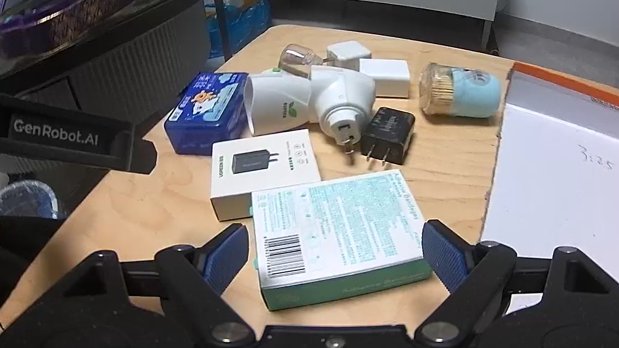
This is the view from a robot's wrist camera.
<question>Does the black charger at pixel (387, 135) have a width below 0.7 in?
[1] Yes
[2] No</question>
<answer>2</answer>
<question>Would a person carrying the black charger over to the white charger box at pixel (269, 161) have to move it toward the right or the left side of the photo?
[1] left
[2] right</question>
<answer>1</answer>
